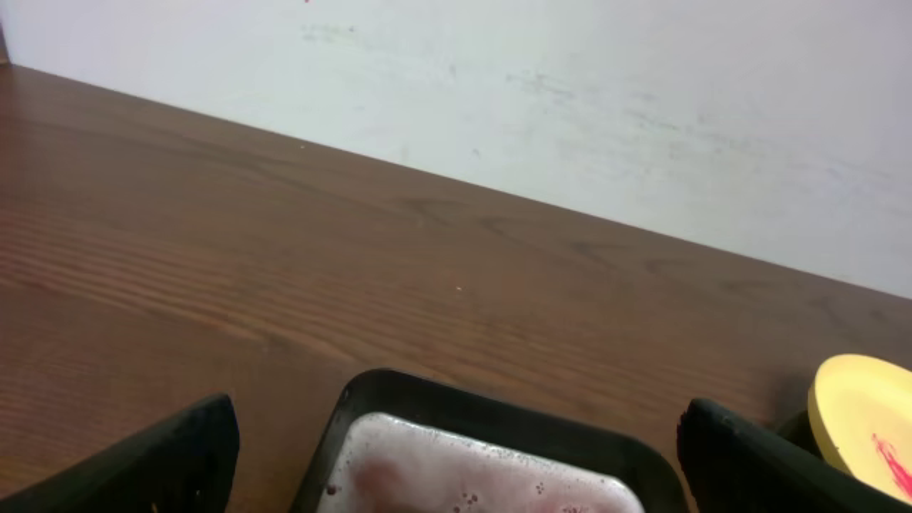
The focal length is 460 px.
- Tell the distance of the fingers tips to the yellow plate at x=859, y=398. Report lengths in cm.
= 43.1
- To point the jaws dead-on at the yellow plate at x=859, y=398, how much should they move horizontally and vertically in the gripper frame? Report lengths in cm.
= right: 32.3, then down: 19.2
